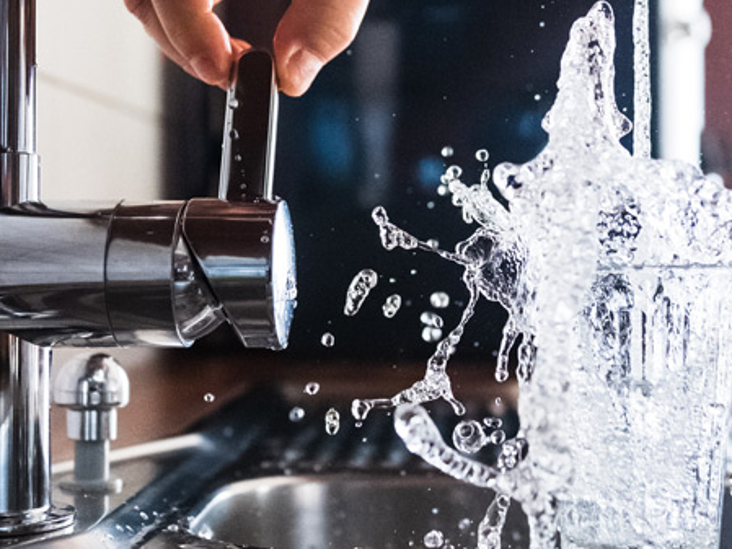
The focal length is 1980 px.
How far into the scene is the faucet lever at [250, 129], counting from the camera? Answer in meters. Around 0.691 meters.
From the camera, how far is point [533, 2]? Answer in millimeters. Around 971 millimeters.
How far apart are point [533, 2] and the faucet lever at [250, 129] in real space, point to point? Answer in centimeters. Around 31.3 centimeters.
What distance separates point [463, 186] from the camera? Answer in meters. Around 0.987 meters.
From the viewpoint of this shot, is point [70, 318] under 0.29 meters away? No.
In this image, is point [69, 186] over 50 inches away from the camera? No.
